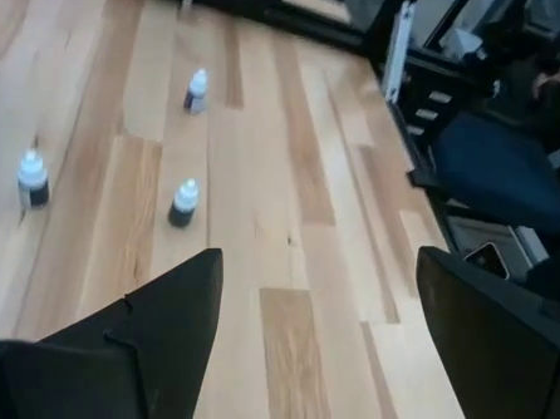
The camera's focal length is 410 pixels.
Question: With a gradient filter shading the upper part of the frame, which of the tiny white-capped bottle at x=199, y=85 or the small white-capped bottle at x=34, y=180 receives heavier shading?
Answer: The tiny white-capped bottle.

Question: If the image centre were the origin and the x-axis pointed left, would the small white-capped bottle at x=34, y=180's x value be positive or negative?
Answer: Positive.

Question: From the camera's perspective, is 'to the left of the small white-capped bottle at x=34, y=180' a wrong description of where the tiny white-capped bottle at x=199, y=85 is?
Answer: Yes.

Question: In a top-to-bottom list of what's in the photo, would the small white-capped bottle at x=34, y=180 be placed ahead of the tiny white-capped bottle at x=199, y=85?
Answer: No.

